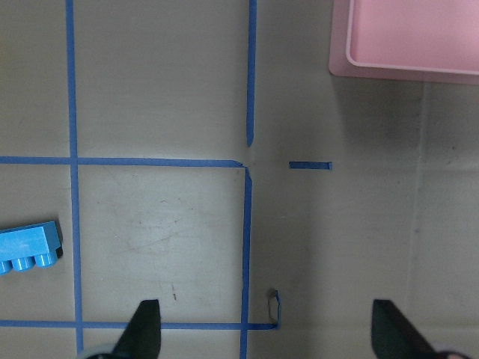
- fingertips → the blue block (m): 0.421
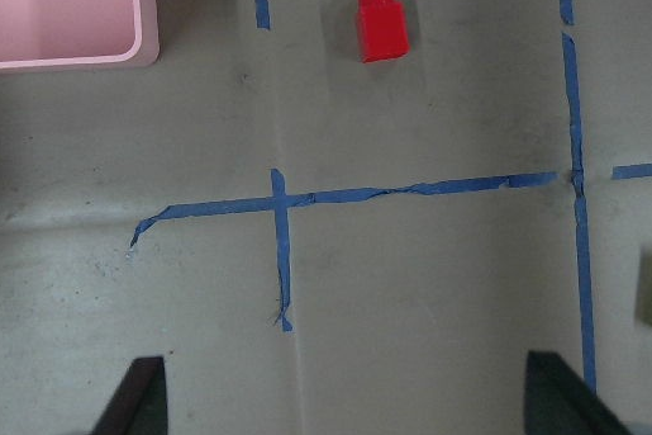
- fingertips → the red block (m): 0.310
